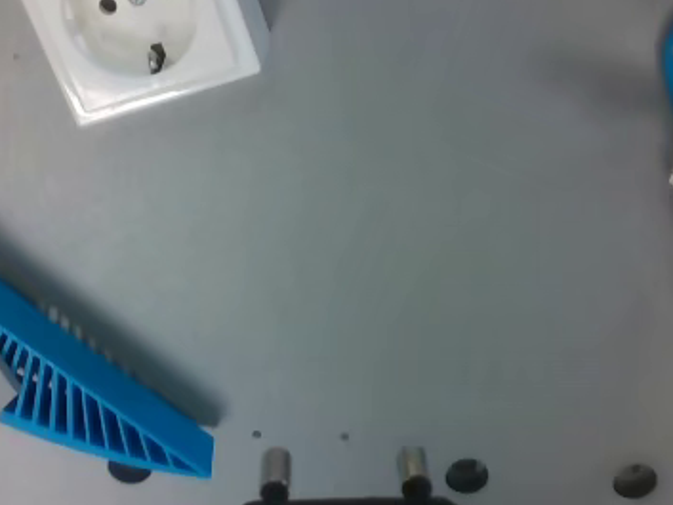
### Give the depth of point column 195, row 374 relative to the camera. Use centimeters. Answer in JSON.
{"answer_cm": 45.5}

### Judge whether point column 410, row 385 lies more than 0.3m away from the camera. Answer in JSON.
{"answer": true}

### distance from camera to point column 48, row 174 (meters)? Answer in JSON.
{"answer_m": 0.416}

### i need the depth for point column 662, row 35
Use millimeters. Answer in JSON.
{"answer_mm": 403}

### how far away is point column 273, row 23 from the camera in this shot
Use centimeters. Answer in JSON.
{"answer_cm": 39.6}

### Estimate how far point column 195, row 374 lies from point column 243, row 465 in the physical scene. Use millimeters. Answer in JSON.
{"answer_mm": 49}

